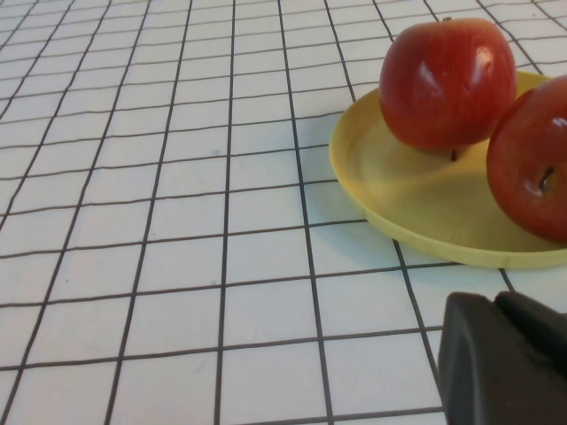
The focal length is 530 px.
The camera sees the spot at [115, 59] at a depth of 51.0 centimeters.
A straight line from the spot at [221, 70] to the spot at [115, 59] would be 11.3 centimeters long.
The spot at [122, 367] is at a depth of 25.7 centimeters.
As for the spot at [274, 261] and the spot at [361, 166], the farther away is the spot at [361, 166].
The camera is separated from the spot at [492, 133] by 31.7 centimeters.
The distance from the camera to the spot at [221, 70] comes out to 47.2 centimeters.
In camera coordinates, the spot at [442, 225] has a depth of 30.0 centimeters.
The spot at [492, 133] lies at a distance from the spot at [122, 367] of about 24.1 centimeters.
